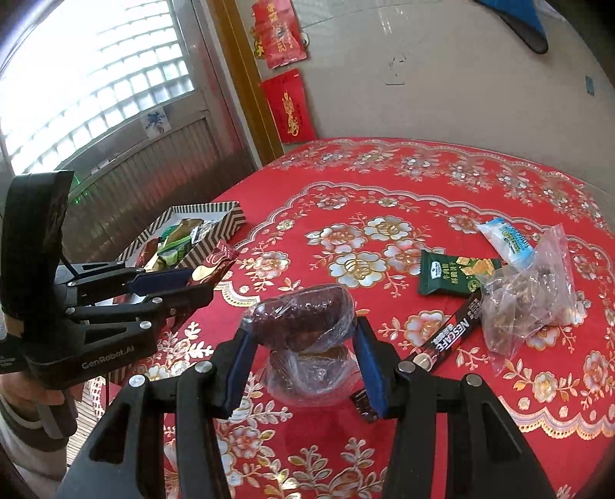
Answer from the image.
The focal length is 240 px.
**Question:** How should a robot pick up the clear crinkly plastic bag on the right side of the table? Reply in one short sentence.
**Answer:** Pinch a fold of the thin plastic gently and lift slowly so it doesn't tear.

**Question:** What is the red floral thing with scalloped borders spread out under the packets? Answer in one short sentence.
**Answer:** It is a patterned tablecloth covering the table.

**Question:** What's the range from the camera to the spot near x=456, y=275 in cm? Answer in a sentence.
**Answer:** The depth is 19.0 cm.

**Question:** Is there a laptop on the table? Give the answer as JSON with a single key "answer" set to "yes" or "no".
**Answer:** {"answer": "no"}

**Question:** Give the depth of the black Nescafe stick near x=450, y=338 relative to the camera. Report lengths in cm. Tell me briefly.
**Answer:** About 15.1 cm from the camera.

